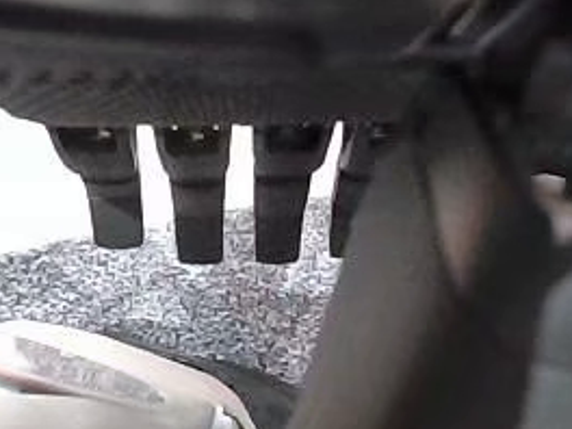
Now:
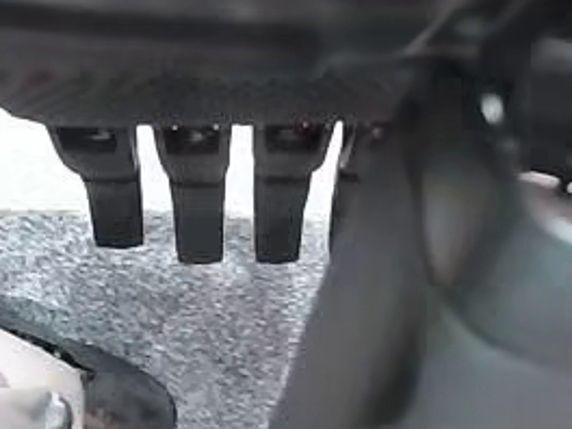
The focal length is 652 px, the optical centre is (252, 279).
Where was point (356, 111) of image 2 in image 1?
on the gripper
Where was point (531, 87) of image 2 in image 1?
on the gripper
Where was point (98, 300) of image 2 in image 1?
[221, 308]
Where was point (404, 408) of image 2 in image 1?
on the gripper
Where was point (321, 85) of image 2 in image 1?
on the gripper
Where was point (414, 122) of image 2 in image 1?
on the gripper
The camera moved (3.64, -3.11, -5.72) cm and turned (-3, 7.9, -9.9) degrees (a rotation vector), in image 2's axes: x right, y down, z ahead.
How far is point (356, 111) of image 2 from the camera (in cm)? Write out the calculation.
Same point in image 1: it moves with the camera, so can't triangulate
Depth ≈ 7.6 cm
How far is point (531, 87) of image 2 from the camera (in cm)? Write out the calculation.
Same point in image 1: it moves with the camera, so can't triangulate
Depth ≈ 5.4 cm
